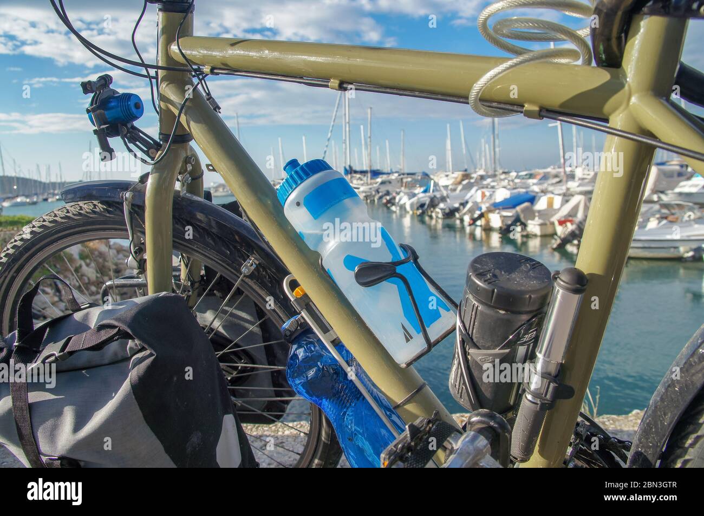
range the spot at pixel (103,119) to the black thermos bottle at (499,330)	62 cm
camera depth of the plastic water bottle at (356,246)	70 cm
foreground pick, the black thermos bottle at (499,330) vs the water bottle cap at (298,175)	The black thermos bottle
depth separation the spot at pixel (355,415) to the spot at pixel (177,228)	14 cm
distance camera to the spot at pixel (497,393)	63 cm
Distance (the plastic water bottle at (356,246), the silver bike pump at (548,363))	24 cm
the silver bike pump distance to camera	59 cm
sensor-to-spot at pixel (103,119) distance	87 cm
